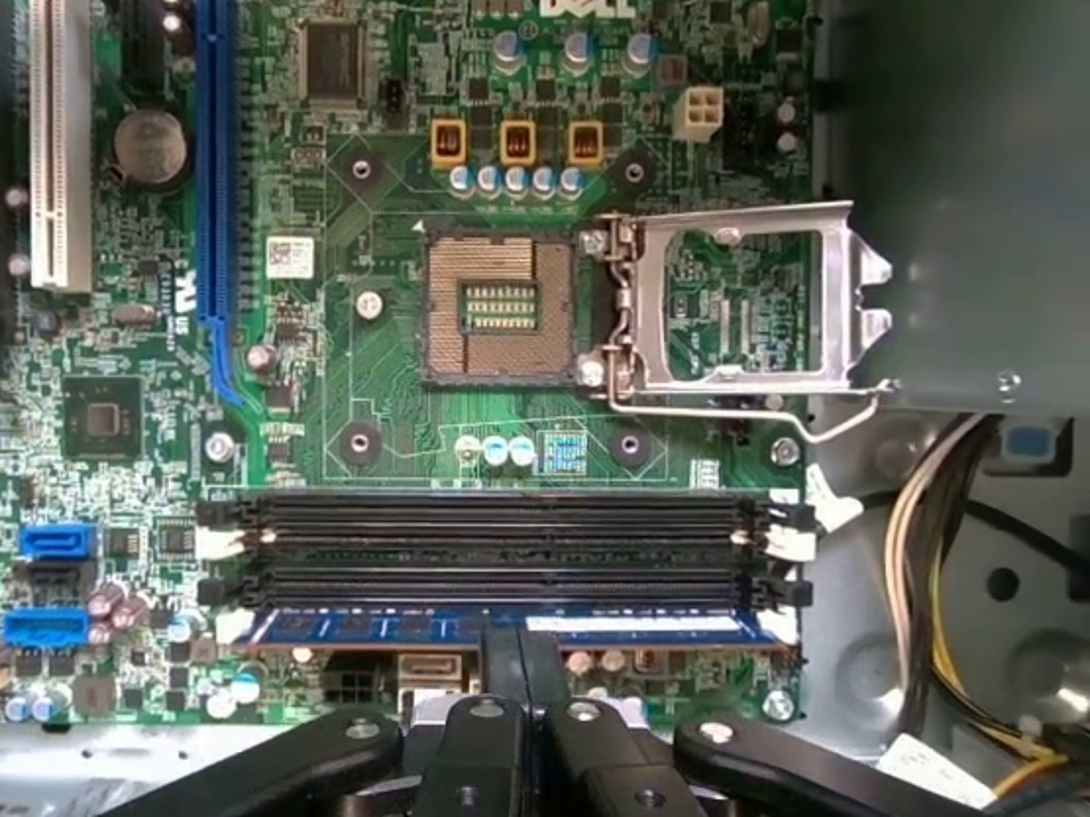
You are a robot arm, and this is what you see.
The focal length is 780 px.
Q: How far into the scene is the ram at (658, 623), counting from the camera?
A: Its depth is about 19.9 cm.
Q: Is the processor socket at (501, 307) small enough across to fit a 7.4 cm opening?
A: Yep.
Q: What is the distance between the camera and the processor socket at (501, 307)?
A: Somewhere near 21.4 cm.
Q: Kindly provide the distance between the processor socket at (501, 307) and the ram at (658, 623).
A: I get 9.3 cm.
